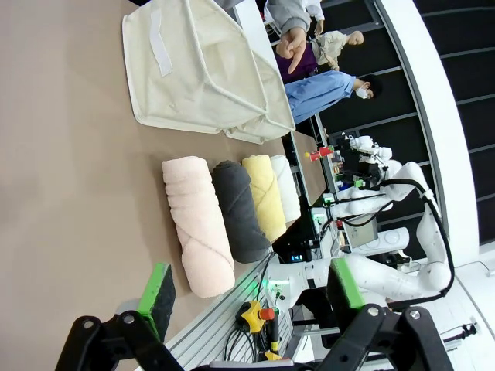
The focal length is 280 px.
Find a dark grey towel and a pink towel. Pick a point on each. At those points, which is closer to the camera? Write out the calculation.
Dark grey towel: pixel (230, 179), depth ≈ 53.8 cm
Pink towel: pixel (193, 201), depth ≈ 40.3 cm
Depths: 40.3 < 53.8
Closer to the camera: pink towel
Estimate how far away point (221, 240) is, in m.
0.42
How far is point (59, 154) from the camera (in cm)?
26.8
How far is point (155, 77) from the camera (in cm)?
38.3
